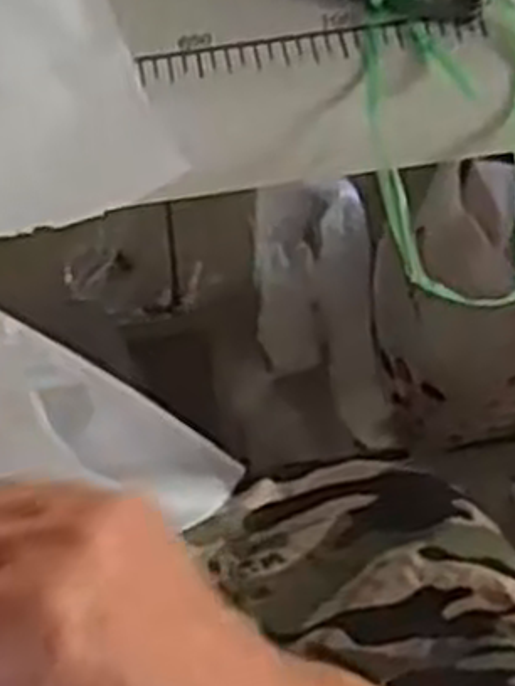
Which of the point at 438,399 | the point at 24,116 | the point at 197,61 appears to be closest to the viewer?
the point at 24,116

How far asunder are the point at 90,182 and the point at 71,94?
28 mm

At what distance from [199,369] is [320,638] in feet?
1.539

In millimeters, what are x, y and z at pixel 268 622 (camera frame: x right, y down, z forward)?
(5, 135, 646)

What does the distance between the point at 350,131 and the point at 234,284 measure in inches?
29.95

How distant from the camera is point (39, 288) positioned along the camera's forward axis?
3.732 feet

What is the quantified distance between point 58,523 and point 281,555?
1.297 ft

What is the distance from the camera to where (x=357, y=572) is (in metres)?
0.657

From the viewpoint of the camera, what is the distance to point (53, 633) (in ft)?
0.904

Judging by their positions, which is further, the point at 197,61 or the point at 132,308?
the point at 132,308

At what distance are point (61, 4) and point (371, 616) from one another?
36.8 centimetres

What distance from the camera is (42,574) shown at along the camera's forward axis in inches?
11.15

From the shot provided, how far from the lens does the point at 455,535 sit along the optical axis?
675mm

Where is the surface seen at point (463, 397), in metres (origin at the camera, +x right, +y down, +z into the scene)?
(0.165, 0.042, 1.044)

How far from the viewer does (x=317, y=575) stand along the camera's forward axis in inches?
26.20

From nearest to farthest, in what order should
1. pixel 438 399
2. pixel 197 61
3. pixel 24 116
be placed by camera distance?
pixel 24 116
pixel 197 61
pixel 438 399

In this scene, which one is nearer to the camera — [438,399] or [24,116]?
[24,116]

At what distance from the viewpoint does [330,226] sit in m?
1.176

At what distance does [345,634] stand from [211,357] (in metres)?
0.487

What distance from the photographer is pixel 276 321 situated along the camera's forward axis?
1159 mm

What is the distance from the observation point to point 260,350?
3.719 ft

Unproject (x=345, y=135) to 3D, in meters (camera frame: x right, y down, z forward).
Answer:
(0.031, -0.072, 0.436)
